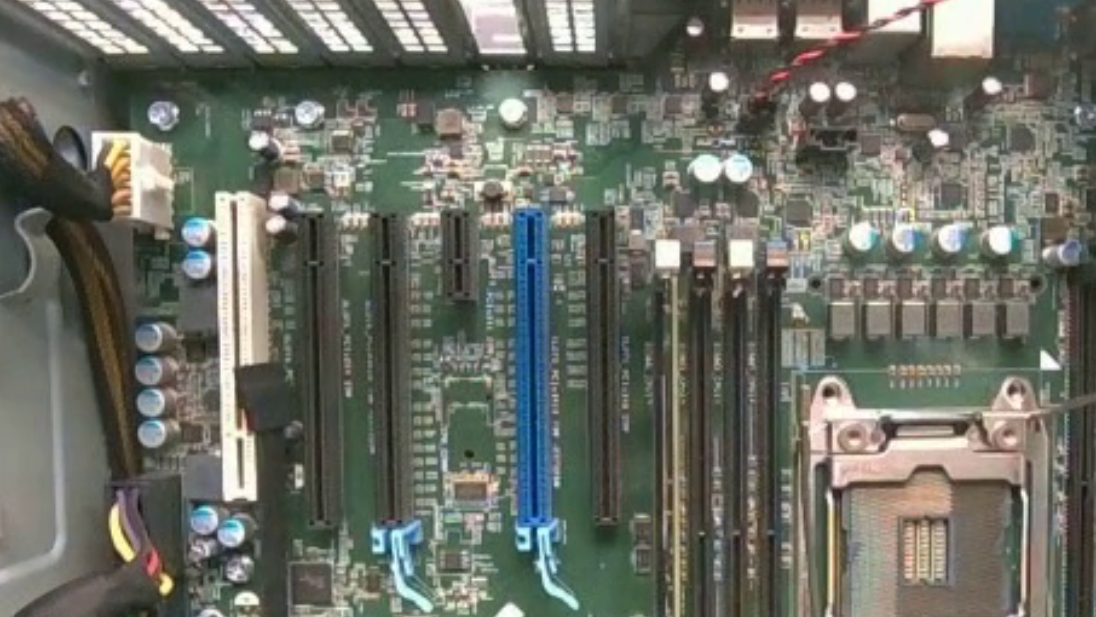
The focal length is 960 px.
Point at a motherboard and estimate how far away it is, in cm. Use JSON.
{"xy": [789, 320], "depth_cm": 28.2}
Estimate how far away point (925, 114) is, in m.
0.28
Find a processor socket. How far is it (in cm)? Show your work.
Pixel: (925, 504)
Opposite edges: (797, 549), (1049, 546)
Span in pixels = √((1049 - 797)² + (549 - 546)²) = 252 px
Actual span ≈ 7.9 cm
Depth = focal length × actual span / span in pixels = 960 × 7.9 / 252 = 30.1 cm
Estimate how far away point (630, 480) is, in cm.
28.3
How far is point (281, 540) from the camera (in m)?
0.27
